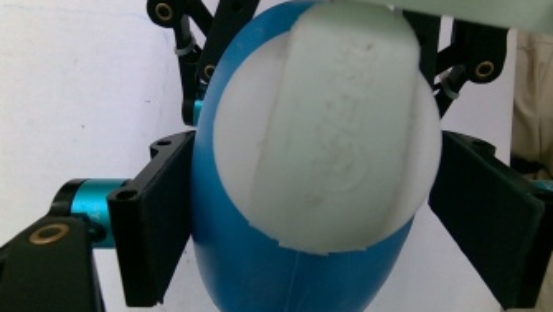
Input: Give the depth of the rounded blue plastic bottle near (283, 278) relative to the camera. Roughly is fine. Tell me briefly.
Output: Roughly 10 cm.
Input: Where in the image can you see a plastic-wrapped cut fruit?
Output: I can't spot any plastic-wrapped cut fruit.
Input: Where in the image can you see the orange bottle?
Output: I'd need a view that shows the orange bottle, and this one doesn't.
